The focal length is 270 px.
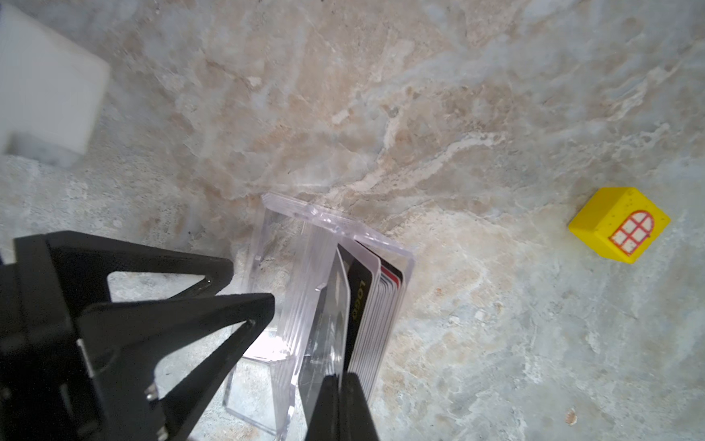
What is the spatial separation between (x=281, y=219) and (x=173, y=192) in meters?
0.07

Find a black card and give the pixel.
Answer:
(358,306)

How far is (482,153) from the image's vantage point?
0.17 meters

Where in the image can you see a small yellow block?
[619, 226]

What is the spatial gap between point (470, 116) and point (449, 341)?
0.13m

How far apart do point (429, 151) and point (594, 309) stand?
142 mm

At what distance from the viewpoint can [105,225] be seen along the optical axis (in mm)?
172

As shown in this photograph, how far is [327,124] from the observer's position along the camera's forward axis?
0.17m

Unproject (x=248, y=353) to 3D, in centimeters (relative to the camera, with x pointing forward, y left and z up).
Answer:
(17.9, 7.2, -8.5)

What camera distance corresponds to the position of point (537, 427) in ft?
0.61

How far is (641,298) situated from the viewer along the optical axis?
17.8 cm

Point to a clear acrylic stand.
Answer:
(285, 244)

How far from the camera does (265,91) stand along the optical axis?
16.7 cm

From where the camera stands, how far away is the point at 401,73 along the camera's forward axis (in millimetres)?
167

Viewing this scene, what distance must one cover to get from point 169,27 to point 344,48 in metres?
0.10

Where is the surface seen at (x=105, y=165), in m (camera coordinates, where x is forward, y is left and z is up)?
(0.169, 0.159, 0.033)

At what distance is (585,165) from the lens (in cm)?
17.1
